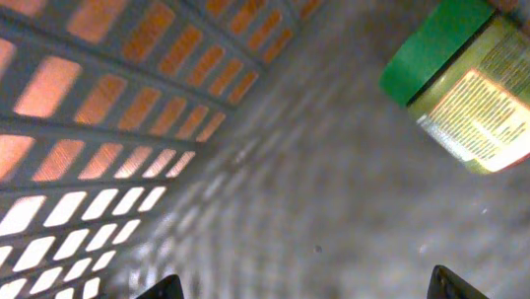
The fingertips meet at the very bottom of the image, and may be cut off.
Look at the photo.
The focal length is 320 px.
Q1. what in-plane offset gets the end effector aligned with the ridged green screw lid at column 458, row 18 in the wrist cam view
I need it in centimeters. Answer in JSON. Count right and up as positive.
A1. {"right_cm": 7.7, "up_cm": 7.4}

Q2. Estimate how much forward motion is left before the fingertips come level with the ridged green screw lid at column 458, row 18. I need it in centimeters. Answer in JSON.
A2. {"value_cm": 9.9}

